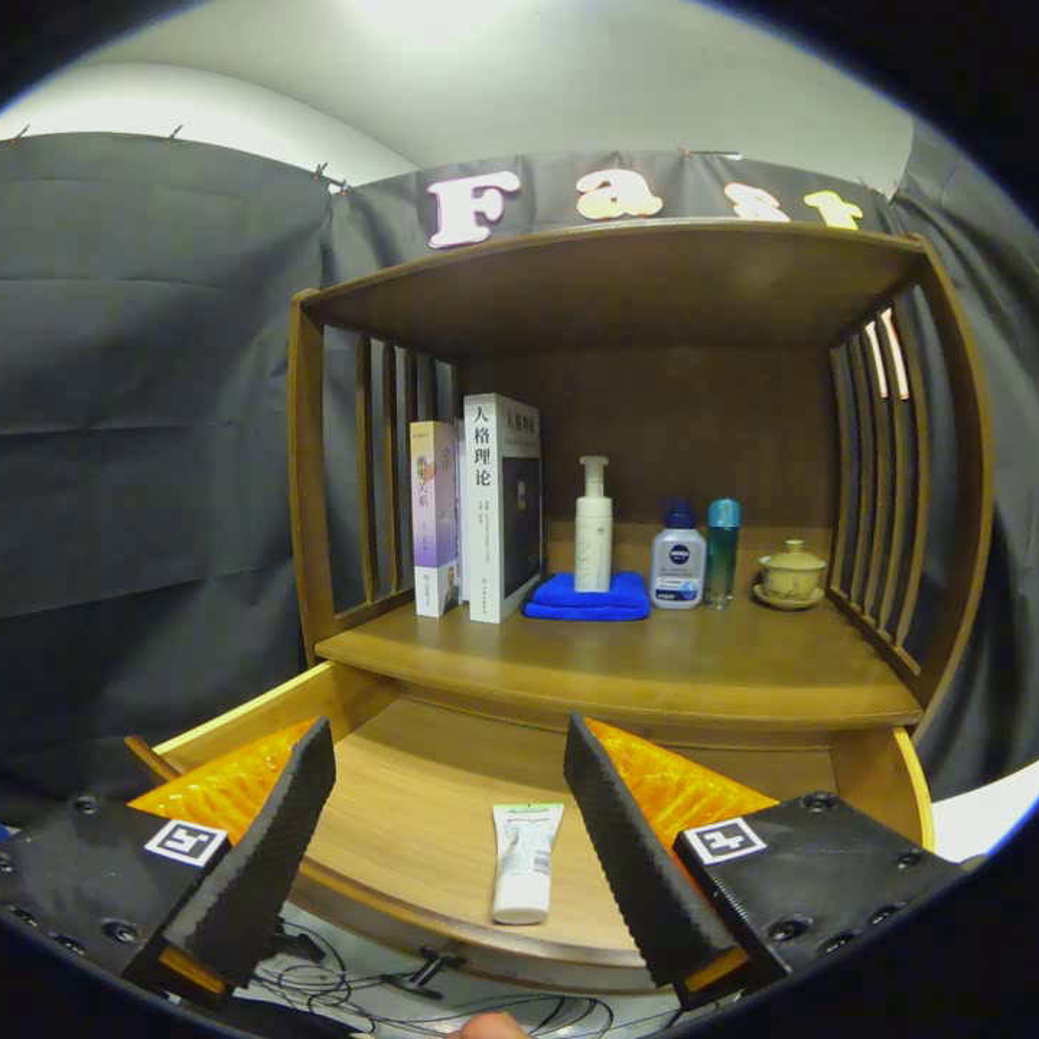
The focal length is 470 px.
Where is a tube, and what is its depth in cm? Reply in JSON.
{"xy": [527, 824], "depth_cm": 28.9}
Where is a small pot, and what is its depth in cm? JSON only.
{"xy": [790, 567], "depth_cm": 43.6}
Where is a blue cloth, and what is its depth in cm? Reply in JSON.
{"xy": [559, 603], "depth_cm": 49.5}
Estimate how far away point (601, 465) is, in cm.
52.5
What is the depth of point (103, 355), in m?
0.654
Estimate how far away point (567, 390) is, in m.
0.622
